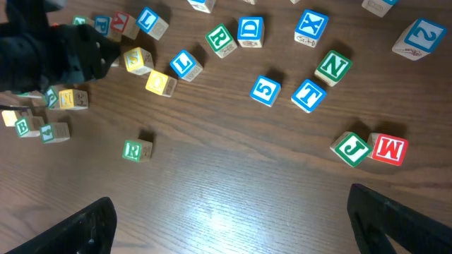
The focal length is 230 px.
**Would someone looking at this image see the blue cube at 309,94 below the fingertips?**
No.

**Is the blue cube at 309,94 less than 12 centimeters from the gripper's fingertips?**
No

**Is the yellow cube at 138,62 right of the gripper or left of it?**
Left, as far as I can tell.

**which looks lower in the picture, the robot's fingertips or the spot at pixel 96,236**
In the picture, the spot at pixel 96,236 appears lower than the robot's fingertips.

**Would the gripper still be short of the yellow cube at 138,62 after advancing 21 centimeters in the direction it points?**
Yes

